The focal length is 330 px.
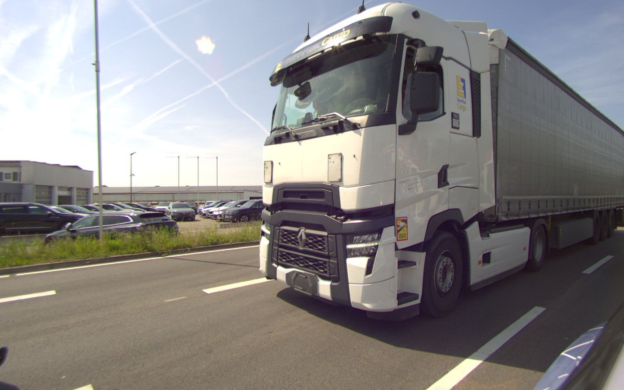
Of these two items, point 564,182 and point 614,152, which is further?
point 614,152

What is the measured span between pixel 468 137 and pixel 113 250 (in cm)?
774

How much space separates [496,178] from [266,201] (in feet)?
11.7

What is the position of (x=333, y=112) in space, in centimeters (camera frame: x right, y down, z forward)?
(25, -91, 374)

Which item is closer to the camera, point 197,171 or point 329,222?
point 329,222

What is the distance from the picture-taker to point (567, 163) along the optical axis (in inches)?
295

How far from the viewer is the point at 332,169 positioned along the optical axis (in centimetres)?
372

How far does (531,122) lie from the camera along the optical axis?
5958 mm

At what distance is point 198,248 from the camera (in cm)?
861

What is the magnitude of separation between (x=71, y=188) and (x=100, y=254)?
53.6 m

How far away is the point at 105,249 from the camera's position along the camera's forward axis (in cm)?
749

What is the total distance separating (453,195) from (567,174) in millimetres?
5254

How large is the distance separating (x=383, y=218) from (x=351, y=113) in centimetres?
120

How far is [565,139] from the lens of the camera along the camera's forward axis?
7377 mm

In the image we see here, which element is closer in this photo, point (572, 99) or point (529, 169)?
point (529, 169)

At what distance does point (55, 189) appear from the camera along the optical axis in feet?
150

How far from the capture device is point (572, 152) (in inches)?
306

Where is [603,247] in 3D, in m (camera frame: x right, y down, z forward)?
(8.30, 1.44, 9.42)

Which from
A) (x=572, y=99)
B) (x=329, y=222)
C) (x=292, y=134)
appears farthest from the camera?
(x=572, y=99)

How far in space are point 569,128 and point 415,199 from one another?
641 cm

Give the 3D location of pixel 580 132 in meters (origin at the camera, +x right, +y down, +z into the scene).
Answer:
(6.76, -1.53, 8.29)

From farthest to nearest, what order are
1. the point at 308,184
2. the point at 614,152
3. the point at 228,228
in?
the point at 614,152 → the point at 228,228 → the point at 308,184

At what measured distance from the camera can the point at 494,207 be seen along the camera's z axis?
5096mm
